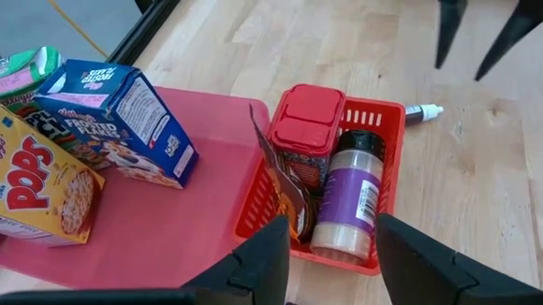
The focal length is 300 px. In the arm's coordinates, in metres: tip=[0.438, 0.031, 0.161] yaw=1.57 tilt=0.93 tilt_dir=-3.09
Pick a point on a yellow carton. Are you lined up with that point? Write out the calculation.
Yellow carton: pixel (51, 186)
Spot straight below the gripper: (328, 303)
Offset right in the image ≈ -0.235 m
Offset up in the image ≈ 0.085 m
Image right, in the arm's axes = (cos(yaw), sin(yaw)) = (cos(1.57), sin(1.57)) = (0.001, 1.000)
Image up, in the arm's axes = (-sin(yaw), cos(yaw)) = (-1.000, 0.001)
Move = offset right * image right + offset up * image up = -0.235 * (0.001, 1.000) + 0.085 * (-1.000, 0.001) = (-0.085, -0.235) m
Goal = tip + move = (0.438, 0.031) + (-0.085, -0.235) = (0.353, -0.204) m
Distance to move = sqrt((-0.085)^2 + (-0.235)^2) = 0.250 m
Lined up (within 0.02 m)? 0.250 >= 0.02, so no
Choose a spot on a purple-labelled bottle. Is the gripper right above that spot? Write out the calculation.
Purple-labelled bottle: pixel (342, 238)
Spot straight below the gripper: (328, 303)
Offset right in the image ≈ 0.011 m
Offset up in the image ≈ 0.037 m
Image right, in the arm's axes = (cos(yaw), sin(yaw)) = (cos(1.57), sin(1.57)) = (0.001, 1.000)
Image up, in the arm's axes = (-sin(yaw), cos(yaw)) = (-1.000, 0.001)
Move = offset right * image right + offset up * image up = 0.011 * (0.001, 1.000) + 0.037 * (-1.000, 0.001) = (-0.037, 0.011) m
Goal = tip + move = (0.438, 0.031) + (-0.037, 0.011) = (0.401, 0.042) m
Distance to move = sqrt((-0.037)^2 + 0.011^2) = 0.039 m
Lined up (within 0.02 m)? 0.039 >= 0.02, so no
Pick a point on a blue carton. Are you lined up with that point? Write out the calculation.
Blue carton: pixel (96, 94)
Spot straight below the gripper: (328, 303)
Offset right in the image ≈ -0.162 m
Offset up in the image ≈ 0.121 m
Image right, in the arm's axes = (cos(yaw), sin(yaw)) = (cos(1.57), sin(1.57)) = (0.001, 1.000)
Image up, in the arm's axes = (-sin(yaw), cos(yaw)) = (-1.000, 0.001)
Move = offset right * image right + offset up * image up = -0.162 * (0.001, 1.000) + 0.121 * (-1.000, 0.001) = (-0.121, -0.162) m
Goal = tip + move = (0.438, 0.031) + (-0.121, -0.162) = (0.317, -0.131) m
Distance to move = sqrt((-0.121)^2 + (-0.162)^2) = 0.202 m
Lined up (within 0.02 m)? 0.202 >= 0.02, so no
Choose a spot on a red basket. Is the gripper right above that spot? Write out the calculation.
Red basket: pixel (377, 116)
Spot straight below the gripper: (328, 303)
Offset right in the image ≈ 0.052 m
Offset up in the image ≈ 0.150 m
Image right, in the arm's axes = (cos(yaw), sin(yaw)) = (cos(1.57), sin(1.57)) = (0.001, 1.000)
Image up, in the arm's axes = (-sin(yaw), cos(yaw)) = (-1.000, 0.001)
Move = offset right * image right + offset up * image up = 0.052 * (0.001, 1.000) + 0.150 * (-1.000, 0.001) = (-0.150, 0.052) m
Goal = tip + move = (0.438, 0.031) + (-0.150, 0.052) = (0.288, 0.083) m
Distance to move = sqrt((-0.150)^2 + 0.052^2) = 0.159 m
Lined up (within 0.02 m)? 0.159 >= 0.02, so no
